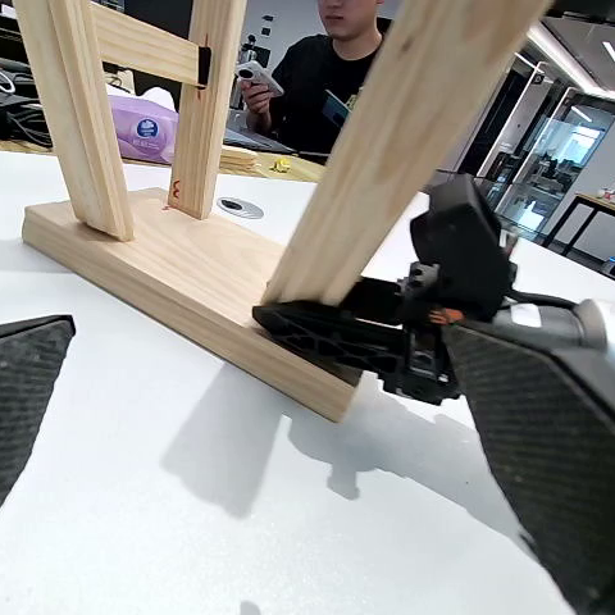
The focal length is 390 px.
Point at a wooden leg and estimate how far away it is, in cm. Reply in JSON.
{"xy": [447, 50], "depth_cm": 12.3}
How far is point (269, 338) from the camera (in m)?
0.21
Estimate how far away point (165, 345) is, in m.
0.22
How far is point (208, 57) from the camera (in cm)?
27.2
